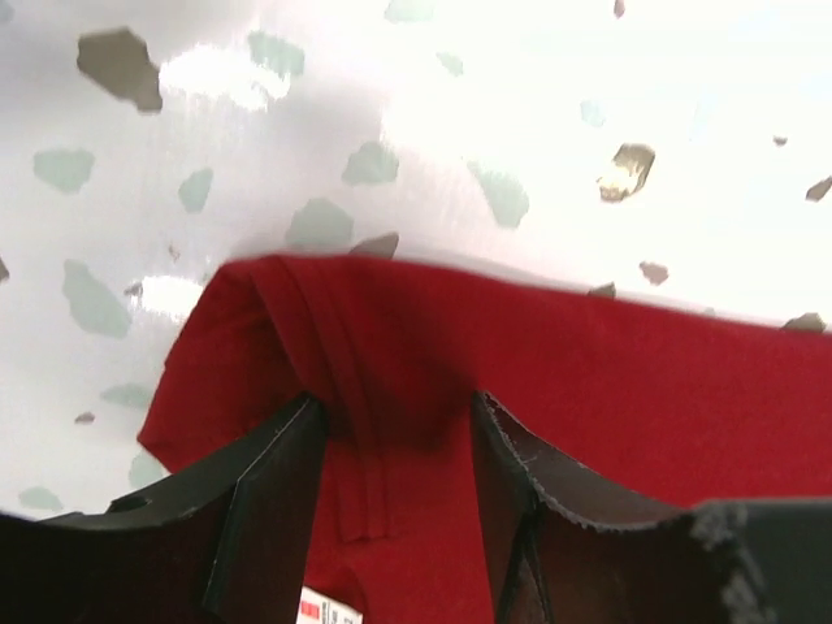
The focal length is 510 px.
Q1. Pushing the red cloth at <685, 408> from its right side in the image, would it travel toward the middle or the edge of the photo?
A1. The middle.

Q2. Would turning the camera right reduce the error in centring the red cloth at <685, 408>?
A2. Yes.

